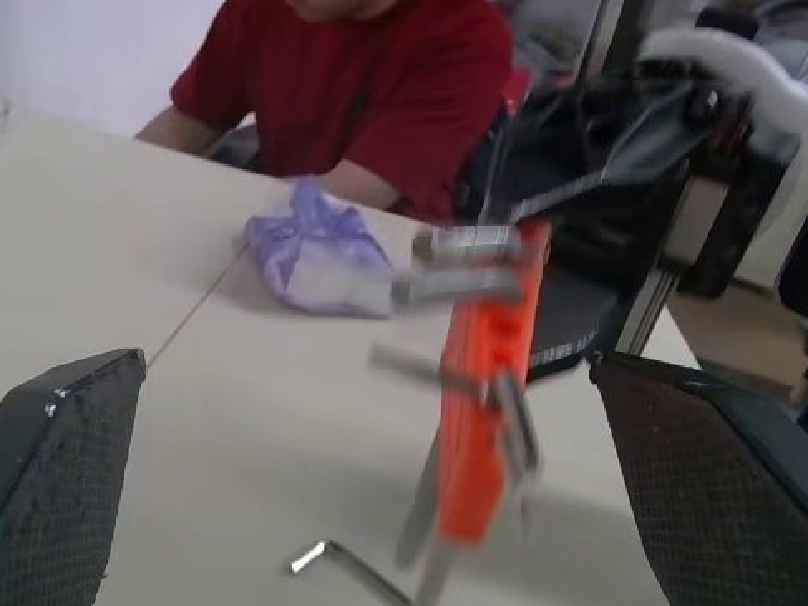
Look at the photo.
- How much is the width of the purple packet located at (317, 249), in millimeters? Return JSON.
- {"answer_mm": 111}
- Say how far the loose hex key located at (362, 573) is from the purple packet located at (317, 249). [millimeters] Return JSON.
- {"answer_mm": 230}
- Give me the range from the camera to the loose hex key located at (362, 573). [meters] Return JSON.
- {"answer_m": 0.279}
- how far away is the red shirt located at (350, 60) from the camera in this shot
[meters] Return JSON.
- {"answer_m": 0.851}
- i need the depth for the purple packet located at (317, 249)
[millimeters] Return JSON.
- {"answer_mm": 447}
